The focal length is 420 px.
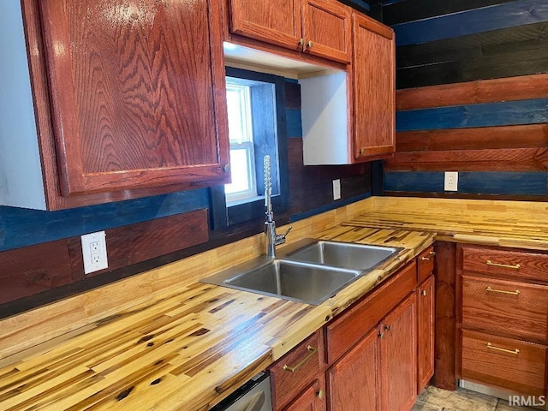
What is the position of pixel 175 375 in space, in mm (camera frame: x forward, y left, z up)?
(1012, 238, -409)

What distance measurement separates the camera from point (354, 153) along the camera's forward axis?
2.25 metres

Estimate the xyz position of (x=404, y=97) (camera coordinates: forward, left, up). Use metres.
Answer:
(2.92, -0.91, 0.75)

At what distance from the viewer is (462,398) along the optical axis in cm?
237

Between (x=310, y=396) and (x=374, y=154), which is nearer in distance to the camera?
(x=310, y=396)

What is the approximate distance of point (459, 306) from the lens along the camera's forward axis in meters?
2.33

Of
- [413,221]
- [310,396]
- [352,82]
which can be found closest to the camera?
[310,396]

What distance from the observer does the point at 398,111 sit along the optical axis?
2.97m

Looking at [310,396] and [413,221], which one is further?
[413,221]

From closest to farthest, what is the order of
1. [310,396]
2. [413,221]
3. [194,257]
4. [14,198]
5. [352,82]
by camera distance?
[14,198] → [310,396] → [194,257] → [352,82] → [413,221]

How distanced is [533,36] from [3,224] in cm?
283

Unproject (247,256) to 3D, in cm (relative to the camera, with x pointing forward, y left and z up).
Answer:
(200, 13, -24)

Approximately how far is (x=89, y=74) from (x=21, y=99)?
0.16 metres

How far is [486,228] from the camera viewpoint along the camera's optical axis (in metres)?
2.36

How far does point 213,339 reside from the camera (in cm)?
119

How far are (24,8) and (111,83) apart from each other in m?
0.23

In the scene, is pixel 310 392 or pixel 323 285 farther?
pixel 323 285

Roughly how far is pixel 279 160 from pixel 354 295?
0.94 meters

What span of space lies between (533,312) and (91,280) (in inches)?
81.7

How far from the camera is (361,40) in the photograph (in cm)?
221

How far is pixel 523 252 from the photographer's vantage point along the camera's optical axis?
210 centimetres

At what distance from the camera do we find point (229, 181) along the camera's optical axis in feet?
4.68

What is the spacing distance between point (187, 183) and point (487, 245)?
1.66 meters
